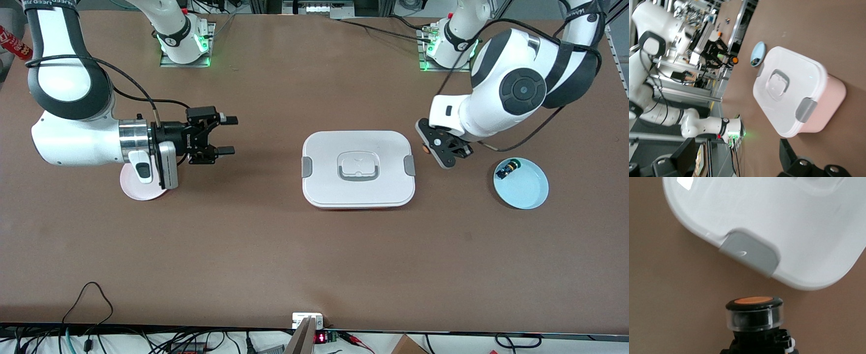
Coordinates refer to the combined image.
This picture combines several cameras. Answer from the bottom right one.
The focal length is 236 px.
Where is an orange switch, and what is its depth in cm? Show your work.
Location: (754, 320)
Endpoints: (728, 314), (781, 314)
Size in the image = 781 - 728 = 53 px
Actual size ~ 3.3 cm
Distance = focal length * actual size / size in the image = 236 * 3.3 / 53 = 14.7 cm
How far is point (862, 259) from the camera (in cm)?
45.2
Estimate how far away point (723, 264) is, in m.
0.41
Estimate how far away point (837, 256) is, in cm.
27.5
